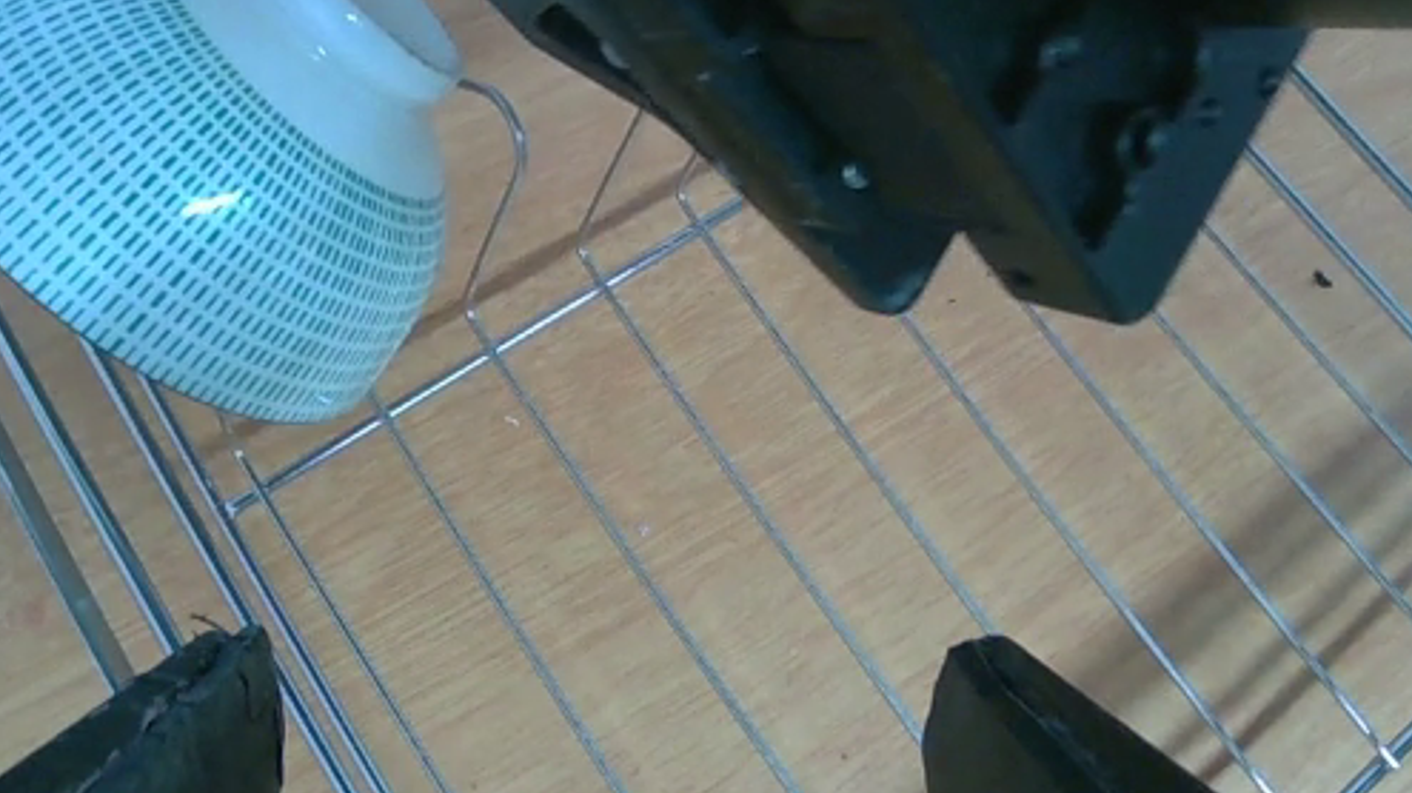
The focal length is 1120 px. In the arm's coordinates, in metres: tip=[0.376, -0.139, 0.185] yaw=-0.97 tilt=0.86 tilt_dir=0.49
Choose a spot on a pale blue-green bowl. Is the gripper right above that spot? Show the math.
Pale blue-green bowl: pixel (164, 141)
Where the gripper would land: (507, 742)
Error right in the picture ~ -0.059 m
Error up in the picture ~ 0.080 m
Picture right, in the arm's axes = (cos(yaw), sin(yaw)) = (cos(-0.97), sin(-0.97)) = (0.565, -0.825)
Picture up, in the arm's axes = (-sin(yaw), cos(yaw)) = (0.825, 0.565)
Move = error right * picture right + error up * picture up = -0.059 * (0.565, -0.825) + 0.080 * (0.825, 0.565) = (0.033, 0.094) m
Target = tip + move = (0.376, -0.139) + (0.033, 0.094) = (0.409, -0.045) m
Length of the move = sqrt(0.033**2 + 0.094**2) = 0.100 m
Lined up (within 0.02 m)? 0.100 >= 0.02, so no
